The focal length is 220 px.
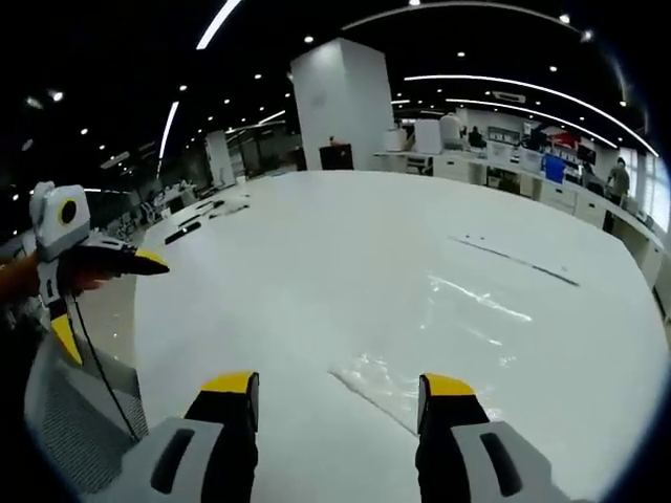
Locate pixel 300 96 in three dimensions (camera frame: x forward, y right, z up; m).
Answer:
(2.304, -0.491, 2.291)

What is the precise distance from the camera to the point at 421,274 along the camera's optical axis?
1.060 feet

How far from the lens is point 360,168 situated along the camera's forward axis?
7.710 ft

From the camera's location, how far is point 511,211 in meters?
0.523

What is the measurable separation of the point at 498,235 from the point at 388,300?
0.336 meters

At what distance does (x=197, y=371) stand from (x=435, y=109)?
249.96 inches

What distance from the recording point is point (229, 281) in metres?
0.372

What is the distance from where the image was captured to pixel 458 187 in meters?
0.765

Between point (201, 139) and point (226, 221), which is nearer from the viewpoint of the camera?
point (226, 221)

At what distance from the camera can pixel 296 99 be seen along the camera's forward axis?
2370 mm

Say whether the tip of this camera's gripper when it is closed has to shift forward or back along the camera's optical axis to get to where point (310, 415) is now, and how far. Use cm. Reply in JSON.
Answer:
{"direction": "forward", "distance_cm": 3.8}

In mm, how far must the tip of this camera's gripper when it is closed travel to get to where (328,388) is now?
90

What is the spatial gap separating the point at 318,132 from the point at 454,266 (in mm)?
2761

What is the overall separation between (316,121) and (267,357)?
2914 mm

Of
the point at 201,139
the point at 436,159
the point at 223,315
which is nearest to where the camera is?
the point at 223,315

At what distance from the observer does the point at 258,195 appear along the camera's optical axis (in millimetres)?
1003

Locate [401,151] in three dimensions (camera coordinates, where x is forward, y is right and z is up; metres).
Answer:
(2.072, 0.689, 1.238)

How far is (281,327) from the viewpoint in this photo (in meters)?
0.267

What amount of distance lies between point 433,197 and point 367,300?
20.64 inches

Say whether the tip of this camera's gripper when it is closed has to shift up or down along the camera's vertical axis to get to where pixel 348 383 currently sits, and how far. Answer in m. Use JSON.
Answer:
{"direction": "down", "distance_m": 0.057}

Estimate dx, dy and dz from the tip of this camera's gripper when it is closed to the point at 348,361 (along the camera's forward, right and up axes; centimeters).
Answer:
(8.7, 0.1, -4.3)

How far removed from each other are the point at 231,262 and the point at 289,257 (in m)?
0.135

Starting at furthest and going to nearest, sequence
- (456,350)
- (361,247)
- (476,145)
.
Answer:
(476,145) → (361,247) → (456,350)

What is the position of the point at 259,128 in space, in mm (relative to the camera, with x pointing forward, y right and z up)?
(4703, -2020, 3621)

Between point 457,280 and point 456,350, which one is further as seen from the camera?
point 457,280

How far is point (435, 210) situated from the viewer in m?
0.552

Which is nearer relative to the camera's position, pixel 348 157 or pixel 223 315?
pixel 223 315
